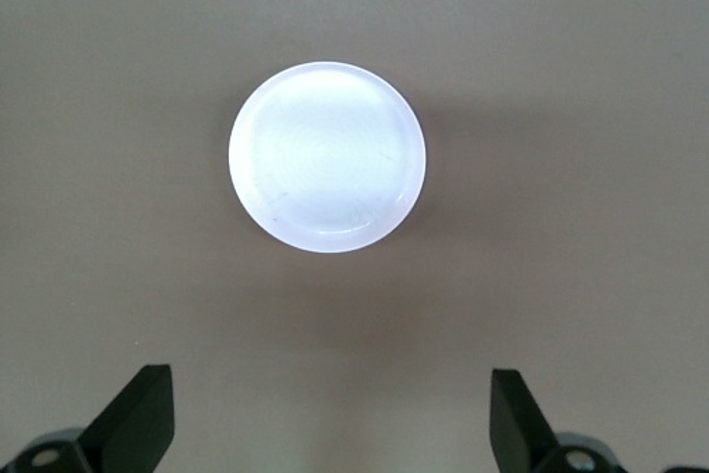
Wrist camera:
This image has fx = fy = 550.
* **Euclidean distance to the white plate at (327, 146) from fingertips (millimetres):** 370
